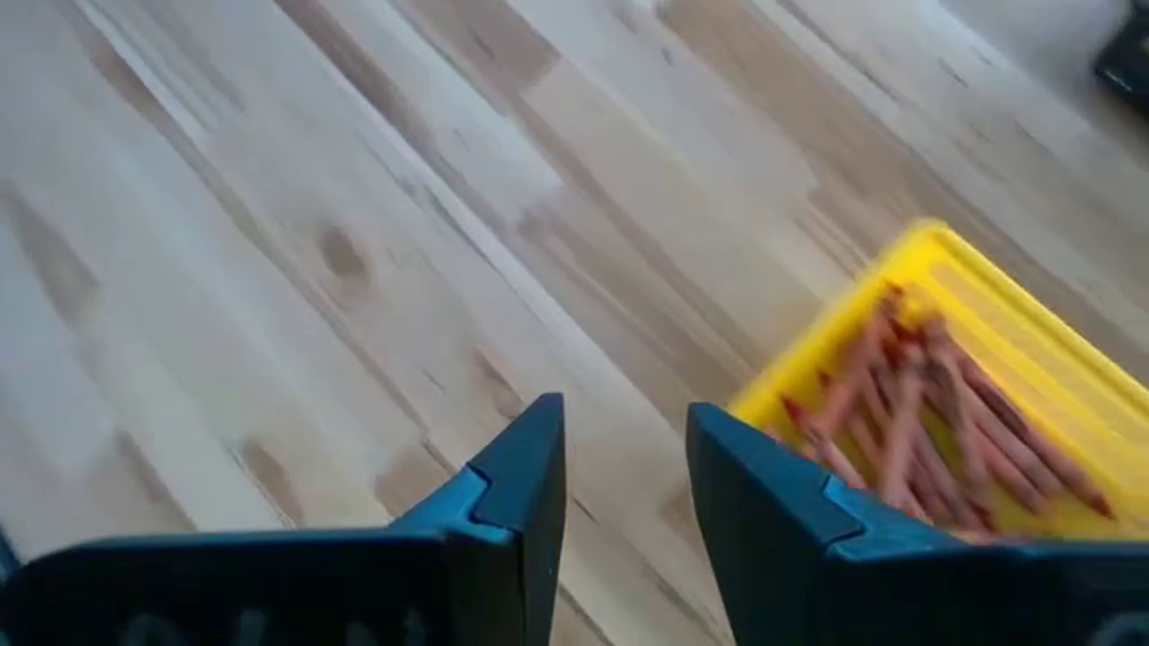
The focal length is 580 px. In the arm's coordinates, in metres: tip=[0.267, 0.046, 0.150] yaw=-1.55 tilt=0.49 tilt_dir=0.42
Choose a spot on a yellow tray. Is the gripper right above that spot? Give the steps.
Yellow tray: pixel (1083, 401)
Where the gripper would land: (681, 393)
Offset right in the image ~ 0.145 m
Offset up in the image ~ 0.000 m
Image right, in the arm's axes = (cos(yaw), sin(yaw)) = (cos(-1.55), sin(-1.55)) = (0.021, -1.000)
Image up, in the arm's axes = (-sin(yaw), cos(yaw)) = (1.000, 0.021)
Move = offset right * image right + offset up * image up = 0.145 * (0.021, -1.000) + 0.000 * (1.000, 0.021) = (0.003, -0.145) m
Target = tip + move = (0.267, 0.046) + (0.003, -0.145) = (0.270, -0.099) m
Length of the move = sqrt(0.003**2 + (-0.145)**2) = 0.145 m
Lined up (within 0.02 m)? 0.145 >= 0.02, so no
